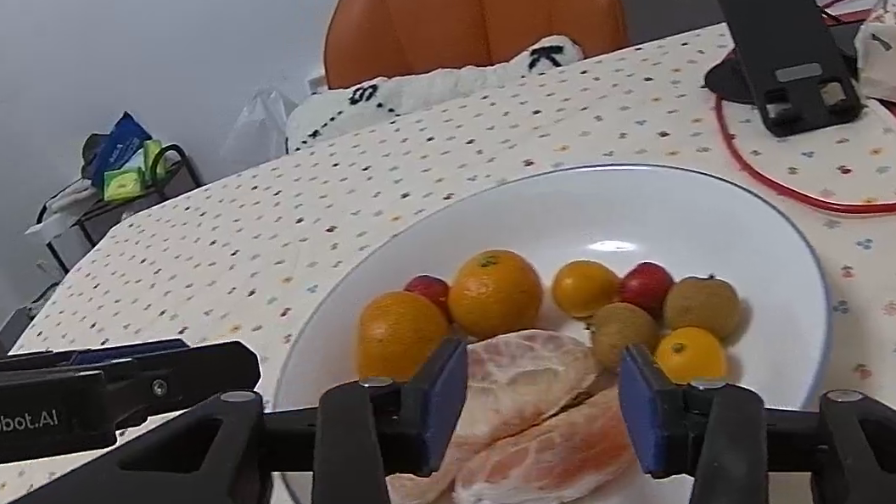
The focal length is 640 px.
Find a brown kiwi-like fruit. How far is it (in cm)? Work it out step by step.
Position in the image: (618, 326)
Endpoints: (591, 347), (650, 316)
Size in the image = sqrt((650 - 591)**2 + (347 - 316)**2) = 67 px
Real size ~ 2.4 cm
Distance from the camera = focal length * real size / size in the image = 640 * 2.4 / 67 = 22.9 cm
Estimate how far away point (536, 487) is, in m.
0.179
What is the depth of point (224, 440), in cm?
7.3
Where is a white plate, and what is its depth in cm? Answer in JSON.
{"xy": [623, 215], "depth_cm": 28.9}
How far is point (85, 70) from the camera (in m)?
1.686
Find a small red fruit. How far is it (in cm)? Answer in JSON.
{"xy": [646, 284], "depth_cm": 24.1}
